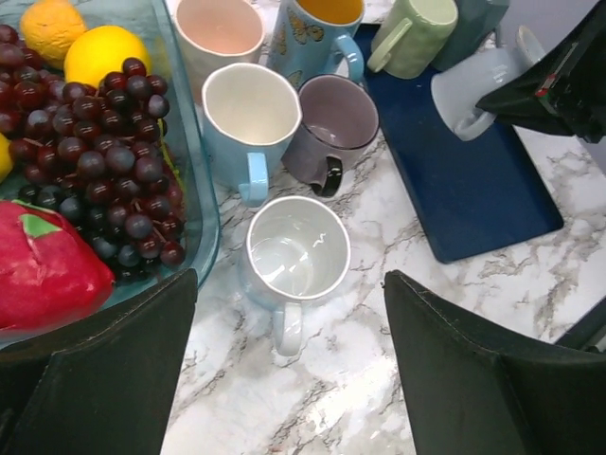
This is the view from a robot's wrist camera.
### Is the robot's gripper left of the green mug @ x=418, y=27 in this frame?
Yes

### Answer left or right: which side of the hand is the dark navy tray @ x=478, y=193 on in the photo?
Right

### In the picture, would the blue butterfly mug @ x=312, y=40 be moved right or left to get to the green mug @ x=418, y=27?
Right

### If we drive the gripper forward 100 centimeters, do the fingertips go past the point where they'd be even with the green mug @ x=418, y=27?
Yes

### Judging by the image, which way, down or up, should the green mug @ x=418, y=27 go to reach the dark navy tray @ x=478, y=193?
Down

